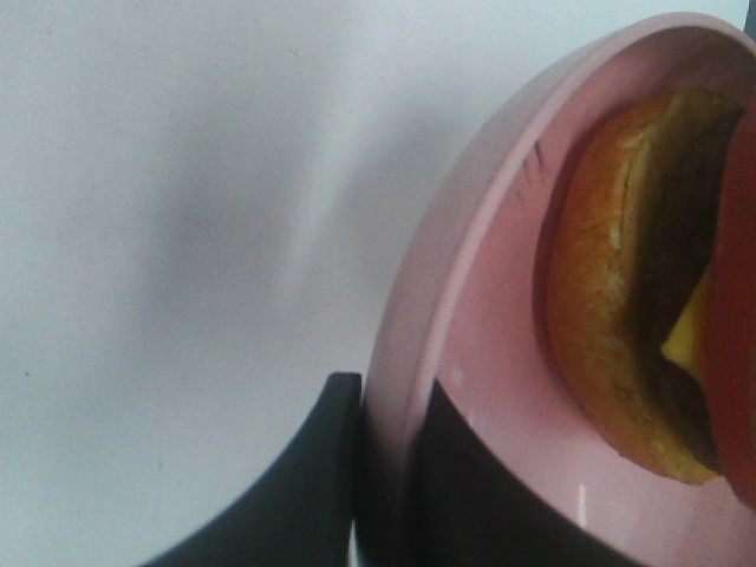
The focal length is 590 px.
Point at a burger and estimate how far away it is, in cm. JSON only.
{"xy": [652, 282], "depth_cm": 12.5}
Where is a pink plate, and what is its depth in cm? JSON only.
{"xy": [431, 337], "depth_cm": 8.3}
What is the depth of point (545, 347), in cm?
14.4
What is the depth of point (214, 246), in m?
0.205
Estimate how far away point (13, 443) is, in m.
0.177
